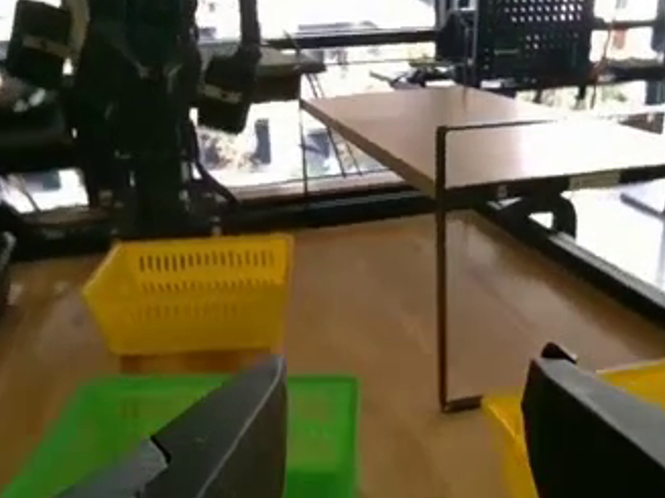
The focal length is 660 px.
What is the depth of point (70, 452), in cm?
33.5
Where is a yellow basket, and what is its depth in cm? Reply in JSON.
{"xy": [184, 295], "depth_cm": 48.8}
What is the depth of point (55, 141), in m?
1.053
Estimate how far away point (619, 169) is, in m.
0.400
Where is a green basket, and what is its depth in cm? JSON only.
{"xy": [121, 407], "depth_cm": 37.2}
